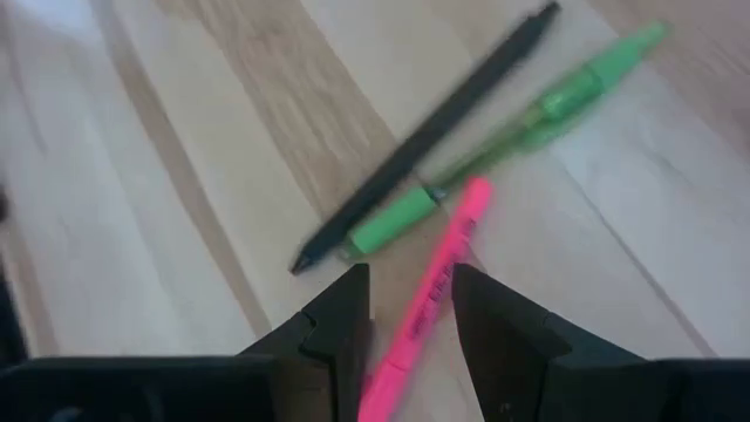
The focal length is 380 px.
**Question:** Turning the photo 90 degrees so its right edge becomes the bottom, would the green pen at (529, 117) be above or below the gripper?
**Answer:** Below

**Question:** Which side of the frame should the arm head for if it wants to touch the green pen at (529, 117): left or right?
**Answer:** Right

